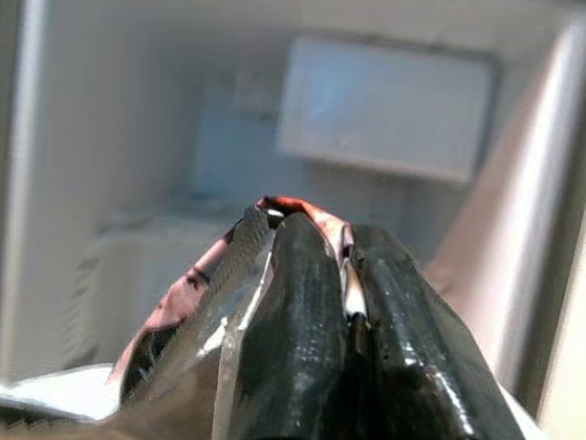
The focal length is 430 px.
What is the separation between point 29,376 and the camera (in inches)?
13.23

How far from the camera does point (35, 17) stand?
0.28 m

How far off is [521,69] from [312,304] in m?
0.34

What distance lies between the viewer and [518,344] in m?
0.29

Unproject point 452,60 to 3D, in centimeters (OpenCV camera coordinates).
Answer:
(12.8, -12.9, 33.2)

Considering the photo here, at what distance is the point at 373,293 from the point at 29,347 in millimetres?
352

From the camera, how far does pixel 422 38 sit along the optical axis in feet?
1.09

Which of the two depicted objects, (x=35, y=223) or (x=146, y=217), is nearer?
(x=35, y=223)

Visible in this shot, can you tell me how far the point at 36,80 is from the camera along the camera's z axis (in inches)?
11.47

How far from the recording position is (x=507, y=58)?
0.32 m

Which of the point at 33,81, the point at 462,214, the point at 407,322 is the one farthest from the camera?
the point at 462,214

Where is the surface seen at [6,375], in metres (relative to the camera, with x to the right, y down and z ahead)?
(-0.208, 0.113, 0.314)

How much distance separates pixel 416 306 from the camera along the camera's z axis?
0.204ft

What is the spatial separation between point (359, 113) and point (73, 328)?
1.017ft

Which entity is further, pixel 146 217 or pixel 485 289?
pixel 146 217

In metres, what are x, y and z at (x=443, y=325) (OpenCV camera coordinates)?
(0.022, 0.015, 0.061)

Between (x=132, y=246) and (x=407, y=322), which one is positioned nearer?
(x=407, y=322)

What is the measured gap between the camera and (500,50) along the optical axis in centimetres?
32.4

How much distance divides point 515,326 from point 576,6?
0.719 feet

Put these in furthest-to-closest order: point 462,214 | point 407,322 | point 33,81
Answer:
point 462,214 → point 33,81 → point 407,322

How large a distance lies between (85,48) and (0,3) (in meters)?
0.07

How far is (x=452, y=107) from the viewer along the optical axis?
0.34 meters

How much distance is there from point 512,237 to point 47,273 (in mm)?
359
